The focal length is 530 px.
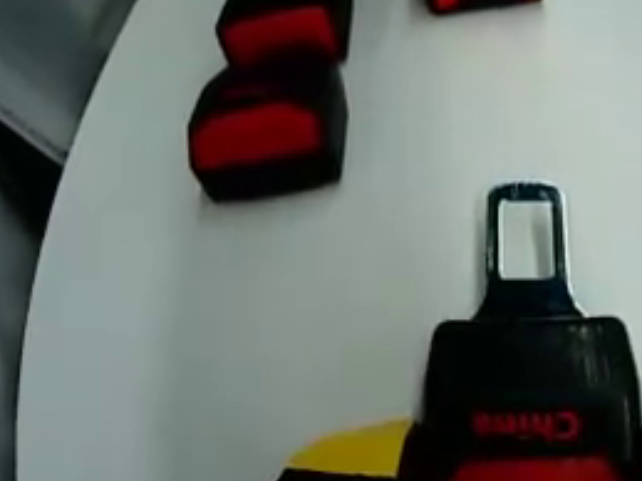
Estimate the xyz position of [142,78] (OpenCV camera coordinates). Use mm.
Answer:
(-96, -76, 250)

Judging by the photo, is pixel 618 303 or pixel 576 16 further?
pixel 576 16

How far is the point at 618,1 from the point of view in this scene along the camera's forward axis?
179mm

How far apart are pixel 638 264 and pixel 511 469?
0.076 metres

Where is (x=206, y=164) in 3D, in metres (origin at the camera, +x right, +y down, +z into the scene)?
(-0.040, -0.024, 0.175)

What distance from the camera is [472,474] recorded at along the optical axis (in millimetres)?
103

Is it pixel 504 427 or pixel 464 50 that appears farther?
pixel 464 50

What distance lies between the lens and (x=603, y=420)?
9.7 centimetres

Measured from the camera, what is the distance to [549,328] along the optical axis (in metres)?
0.114

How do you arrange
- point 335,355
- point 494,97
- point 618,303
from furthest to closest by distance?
point 494,97, point 335,355, point 618,303

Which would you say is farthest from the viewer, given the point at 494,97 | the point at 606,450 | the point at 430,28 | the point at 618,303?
the point at 430,28

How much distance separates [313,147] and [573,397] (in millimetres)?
105

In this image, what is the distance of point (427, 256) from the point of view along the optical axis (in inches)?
6.24

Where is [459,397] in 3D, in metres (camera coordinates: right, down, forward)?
(0.029, 0.036, 0.111)

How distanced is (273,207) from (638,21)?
16.2 cm

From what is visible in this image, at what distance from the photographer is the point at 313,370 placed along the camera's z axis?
6.13 inches

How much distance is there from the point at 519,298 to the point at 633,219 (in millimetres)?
50

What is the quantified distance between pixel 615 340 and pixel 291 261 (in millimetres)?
104

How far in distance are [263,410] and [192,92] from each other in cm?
14.3

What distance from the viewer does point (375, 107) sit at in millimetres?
191

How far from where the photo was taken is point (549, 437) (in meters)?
0.099

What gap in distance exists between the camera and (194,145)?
6.84 inches

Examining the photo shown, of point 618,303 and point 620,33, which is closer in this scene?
point 618,303
